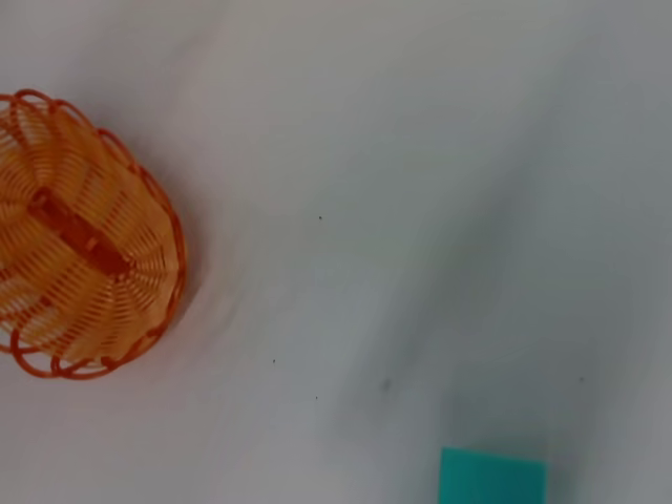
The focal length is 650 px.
**In the actual world, the surface at <50, 396> is how far from the surface at <234, 231>?**
about 12.9 centimeters

**Can you tell me which is farther away, the surface at <642, 342> or the surface at <50, 396>?**
the surface at <50, 396>

**Give me the range from the camera to the surface at <278, 318>.**
about 32.7 centimeters

**Could you estimate how far the surface at <234, 231> is from the camera?**
about 33.8 centimeters

